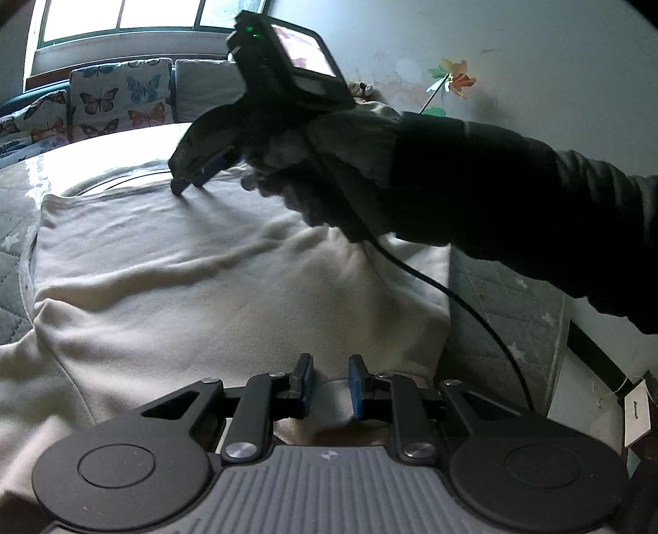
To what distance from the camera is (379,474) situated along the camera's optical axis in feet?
0.173

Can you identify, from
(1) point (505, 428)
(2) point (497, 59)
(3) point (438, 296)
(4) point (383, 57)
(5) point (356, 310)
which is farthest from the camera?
(4) point (383, 57)

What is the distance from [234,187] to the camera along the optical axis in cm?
32.2

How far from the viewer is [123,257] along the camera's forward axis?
7.84 inches

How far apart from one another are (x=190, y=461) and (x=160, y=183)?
1.091 ft

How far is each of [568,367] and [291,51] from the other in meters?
1.900

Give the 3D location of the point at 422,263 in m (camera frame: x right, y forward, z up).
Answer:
(0.092, 0.300, 0.026)

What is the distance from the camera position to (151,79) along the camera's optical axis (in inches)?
45.62

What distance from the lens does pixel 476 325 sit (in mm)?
252

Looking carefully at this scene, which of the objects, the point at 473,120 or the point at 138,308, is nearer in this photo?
the point at 138,308

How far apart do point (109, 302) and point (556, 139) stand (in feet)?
5.837

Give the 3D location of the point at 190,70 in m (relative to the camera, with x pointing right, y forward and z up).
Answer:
(-0.830, 1.312, 1.283)

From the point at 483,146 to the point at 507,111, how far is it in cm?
161.3

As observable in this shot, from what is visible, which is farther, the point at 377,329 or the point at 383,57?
the point at 383,57

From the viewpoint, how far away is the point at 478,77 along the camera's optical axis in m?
1.250

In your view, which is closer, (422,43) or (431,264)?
(431,264)

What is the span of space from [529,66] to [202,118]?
175.3cm

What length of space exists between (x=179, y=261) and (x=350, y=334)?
139 mm

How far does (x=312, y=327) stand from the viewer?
202 mm

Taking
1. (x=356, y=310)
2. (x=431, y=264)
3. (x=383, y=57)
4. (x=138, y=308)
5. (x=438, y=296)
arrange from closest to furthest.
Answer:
(x=138, y=308) < (x=356, y=310) < (x=438, y=296) < (x=431, y=264) < (x=383, y=57)

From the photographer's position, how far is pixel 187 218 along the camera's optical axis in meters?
0.258

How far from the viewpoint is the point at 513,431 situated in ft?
0.197

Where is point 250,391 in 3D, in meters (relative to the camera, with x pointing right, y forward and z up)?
(-0.026, 0.090, -0.033)
